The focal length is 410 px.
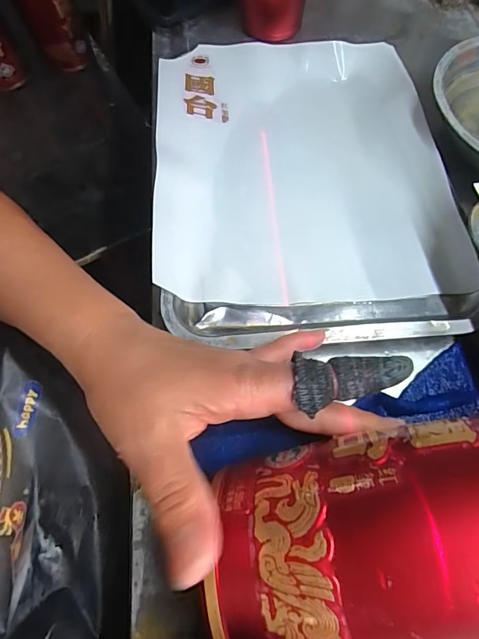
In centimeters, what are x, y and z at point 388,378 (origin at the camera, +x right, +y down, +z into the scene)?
(7.1, 2.7, 19.7)

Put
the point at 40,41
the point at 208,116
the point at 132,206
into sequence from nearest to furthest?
the point at 208,116 < the point at 132,206 < the point at 40,41

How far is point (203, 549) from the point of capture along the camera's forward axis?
0.513 feet

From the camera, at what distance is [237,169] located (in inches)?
14.66

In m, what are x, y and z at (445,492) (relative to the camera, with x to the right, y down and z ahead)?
(0.081, 0.066, 0.168)

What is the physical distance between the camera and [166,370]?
0.204 metres

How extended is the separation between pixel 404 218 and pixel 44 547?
359 mm

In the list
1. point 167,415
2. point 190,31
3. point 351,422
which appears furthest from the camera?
point 190,31

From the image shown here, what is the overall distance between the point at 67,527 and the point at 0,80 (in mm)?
727

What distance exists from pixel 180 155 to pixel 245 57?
16.4 centimetres

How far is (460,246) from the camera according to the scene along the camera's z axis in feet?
1.082

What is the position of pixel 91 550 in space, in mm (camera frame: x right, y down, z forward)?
(-94, 143, 286)

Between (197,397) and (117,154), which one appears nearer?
(197,397)

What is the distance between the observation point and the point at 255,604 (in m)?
0.186

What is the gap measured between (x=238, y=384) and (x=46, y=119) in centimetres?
73.7

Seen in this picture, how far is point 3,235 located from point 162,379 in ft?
0.502

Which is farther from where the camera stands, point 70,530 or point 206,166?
point 206,166

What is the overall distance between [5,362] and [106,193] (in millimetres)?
385

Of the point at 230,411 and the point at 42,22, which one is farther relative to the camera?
the point at 42,22

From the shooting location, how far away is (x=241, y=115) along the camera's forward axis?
0.401m

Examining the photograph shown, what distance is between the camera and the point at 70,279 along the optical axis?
0.834 feet

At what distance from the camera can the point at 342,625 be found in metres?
0.161

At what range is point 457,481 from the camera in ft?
0.548
